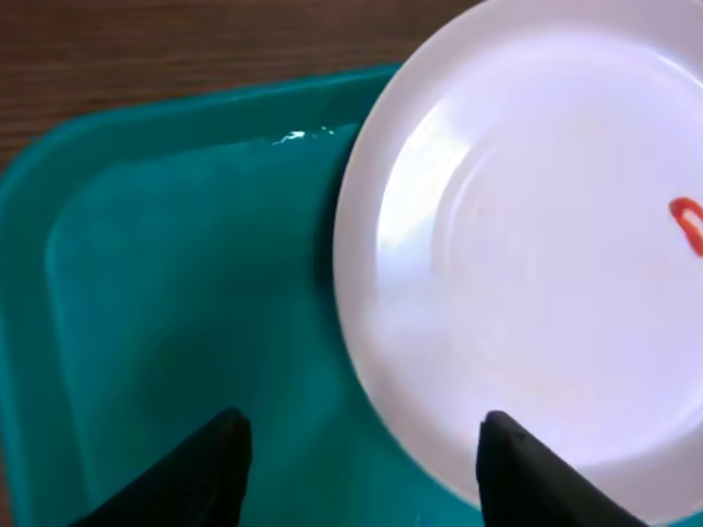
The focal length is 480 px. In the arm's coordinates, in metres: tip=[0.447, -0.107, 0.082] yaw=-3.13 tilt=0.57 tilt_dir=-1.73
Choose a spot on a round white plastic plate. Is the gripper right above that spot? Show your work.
Round white plastic plate: at (549, 300)
Going straight down, the gripper lands at: (336, 378)
Offset right in the picture ~ 0.083 m
Offset up in the picture ~ 0.030 m
Picture right, in the arm's axes = (cos(yaw), sin(yaw)) = (cos(-3.13), sin(-3.13)) = (-1.000, -0.012)
Picture up, in the arm's axes = (-sin(yaw), cos(yaw)) = (0.012, -1.000)
Move = offset right * picture right + offset up * picture up = 0.083 * (-1.000, -0.012) + 0.030 * (0.012, -1.000) = (-0.083, -0.031) m
Goal = tip + move = (0.447, -0.107) + (-0.083, -0.031) = (0.364, -0.138) m
Distance to move = sqrt((-0.083)**2 + (-0.031)**2) = 0.089 m
Lined up (within 0.02 m)? 0.089 >= 0.02, so no
